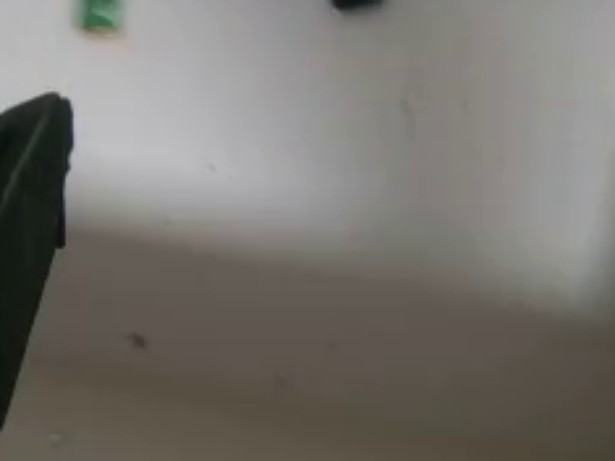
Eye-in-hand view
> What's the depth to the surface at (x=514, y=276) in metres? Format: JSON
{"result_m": 0.337}
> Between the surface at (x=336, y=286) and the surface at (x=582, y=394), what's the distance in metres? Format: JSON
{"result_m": 0.108}
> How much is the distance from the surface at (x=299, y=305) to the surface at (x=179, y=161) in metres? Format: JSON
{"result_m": 0.073}
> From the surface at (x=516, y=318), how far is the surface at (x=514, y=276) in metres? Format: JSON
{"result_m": 0.017}
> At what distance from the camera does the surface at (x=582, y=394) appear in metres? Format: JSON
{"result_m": 0.345}
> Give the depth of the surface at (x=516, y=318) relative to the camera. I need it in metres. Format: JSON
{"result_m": 0.340}
